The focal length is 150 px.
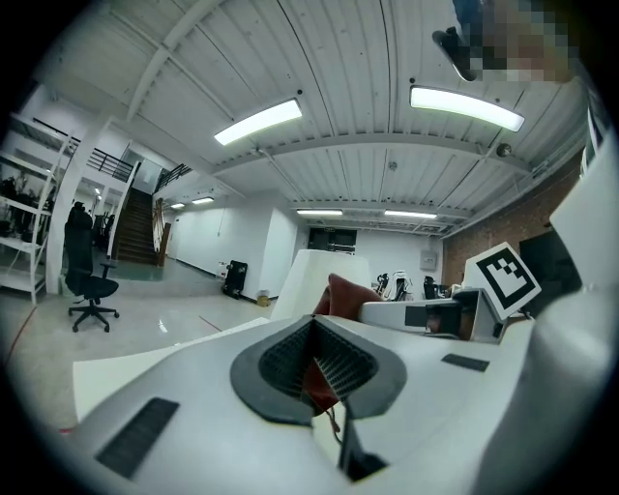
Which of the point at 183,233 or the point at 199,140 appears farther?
the point at 183,233

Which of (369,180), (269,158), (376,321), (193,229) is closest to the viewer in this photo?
(376,321)

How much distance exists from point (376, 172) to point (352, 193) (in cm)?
91.9

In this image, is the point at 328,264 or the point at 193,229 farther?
the point at 193,229

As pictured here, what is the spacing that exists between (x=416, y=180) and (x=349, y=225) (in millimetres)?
2694

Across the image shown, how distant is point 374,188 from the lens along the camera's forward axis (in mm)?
2847

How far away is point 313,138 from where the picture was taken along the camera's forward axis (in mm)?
1847

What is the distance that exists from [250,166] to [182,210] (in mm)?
4738

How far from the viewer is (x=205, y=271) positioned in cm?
381.9

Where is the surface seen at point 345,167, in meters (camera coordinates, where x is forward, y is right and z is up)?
(2.410, 0.639, 1.421)

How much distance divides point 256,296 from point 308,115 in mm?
3496

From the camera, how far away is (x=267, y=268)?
11.225 feet

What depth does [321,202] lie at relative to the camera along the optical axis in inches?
150.53

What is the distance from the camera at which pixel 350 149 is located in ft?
6.456

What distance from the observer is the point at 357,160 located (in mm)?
2163

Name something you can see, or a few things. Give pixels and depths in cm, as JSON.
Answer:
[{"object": "cloth", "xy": [350, 293], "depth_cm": 16.7}, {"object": "lamp", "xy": [308, 279], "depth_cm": 21.9}]

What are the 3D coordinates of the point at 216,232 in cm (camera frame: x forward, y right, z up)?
(391.1, -281.8, 40.9)

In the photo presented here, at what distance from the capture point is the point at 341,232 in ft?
16.595
